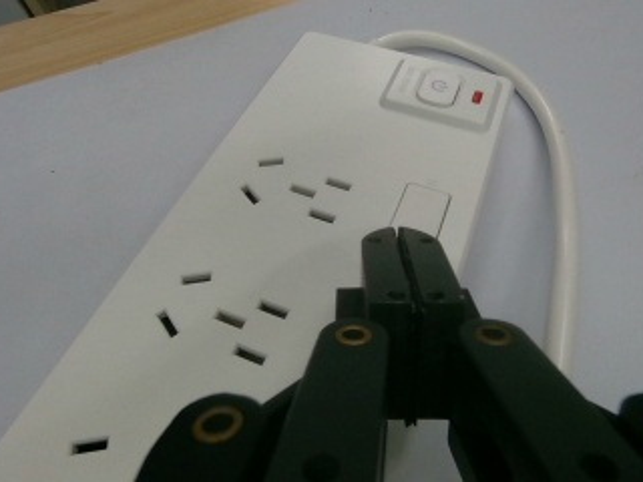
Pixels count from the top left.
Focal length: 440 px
(1) I'm trying to figure out if the switch at (x=443, y=93) or point (x=346, y=356) is closer to the camera. Which?
Solution: Point (x=346, y=356)
(2) Please report the distance between the lens and point (x=147, y=402). No need to be exact.
Solution: 10 cm
(3) Please tell me whether point (x=63, y=151) or point (x=597, y=394) is farther from the camera.
Solution: Point (x=63, y=151)
(4) Of point (x=69, y=314) and point (x=147, y=23), which sits deeper in the scene?
Solution: Point (x=147, y=23)
(5) Is point (x=117, y=416) nearer than 22 cm to the camera or not? (yes/no)
Solution: Yes
(6) What's the spatial distance between point (x=147, y=23) and the switch at (x=443, y=93)? No need to be exact.
Solution: 20 cm
(7) Let me check the distance from point (x=597, y=394) to point (x=147, y=402). No need to be exact.
Solution: 12 cm
